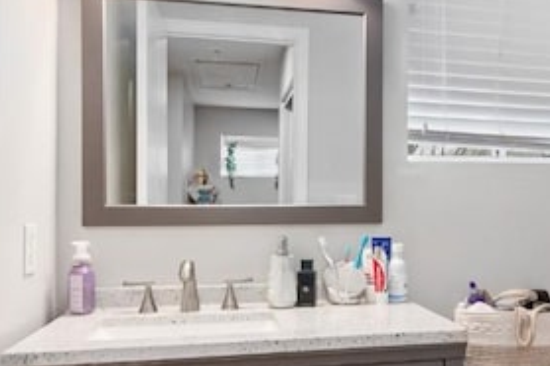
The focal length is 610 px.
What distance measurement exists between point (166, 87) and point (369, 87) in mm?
613

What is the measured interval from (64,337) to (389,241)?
921 mm

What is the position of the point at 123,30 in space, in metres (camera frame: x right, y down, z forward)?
(-0.42, -0.44, 1.87)

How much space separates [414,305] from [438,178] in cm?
45

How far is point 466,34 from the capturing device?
2.01 m

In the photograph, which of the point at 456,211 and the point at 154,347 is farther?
the point at 456,211

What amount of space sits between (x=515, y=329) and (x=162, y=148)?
1.14 metres

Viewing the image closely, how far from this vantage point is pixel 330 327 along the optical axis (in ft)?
4.69

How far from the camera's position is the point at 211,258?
185 cm

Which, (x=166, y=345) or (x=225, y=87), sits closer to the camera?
(x=166, y=345)

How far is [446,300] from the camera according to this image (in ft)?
6.24

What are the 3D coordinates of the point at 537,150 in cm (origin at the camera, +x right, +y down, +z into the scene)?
(92, -12, 202)

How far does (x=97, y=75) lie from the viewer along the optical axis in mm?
1849

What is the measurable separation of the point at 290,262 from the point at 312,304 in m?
0.14

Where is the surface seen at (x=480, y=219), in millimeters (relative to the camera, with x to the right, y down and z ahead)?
(683, 121, 1931)

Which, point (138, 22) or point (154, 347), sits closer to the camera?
point (154, 347)

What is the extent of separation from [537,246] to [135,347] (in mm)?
1338

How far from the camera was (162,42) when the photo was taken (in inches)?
74.1

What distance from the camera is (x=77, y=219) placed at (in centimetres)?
183

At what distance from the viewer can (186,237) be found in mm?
1854

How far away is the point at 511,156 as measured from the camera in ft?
6.59
